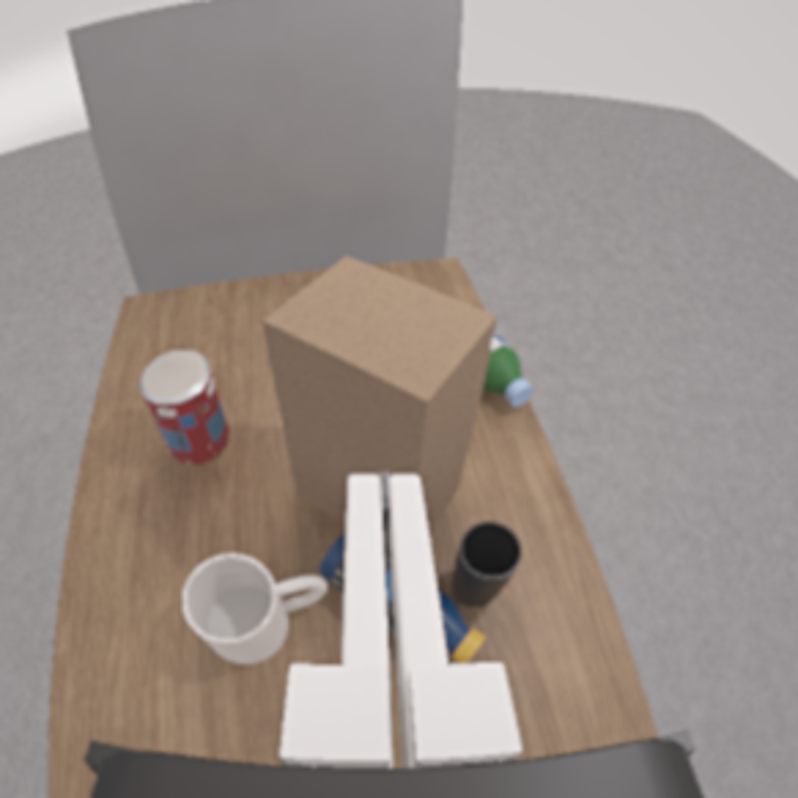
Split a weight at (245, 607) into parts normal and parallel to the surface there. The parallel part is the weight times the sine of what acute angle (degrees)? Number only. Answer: 0
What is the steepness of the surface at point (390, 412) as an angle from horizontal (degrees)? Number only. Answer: 90
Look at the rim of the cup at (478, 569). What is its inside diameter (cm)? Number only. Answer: 4.9
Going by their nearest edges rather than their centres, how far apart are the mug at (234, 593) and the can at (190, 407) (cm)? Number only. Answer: 15.0
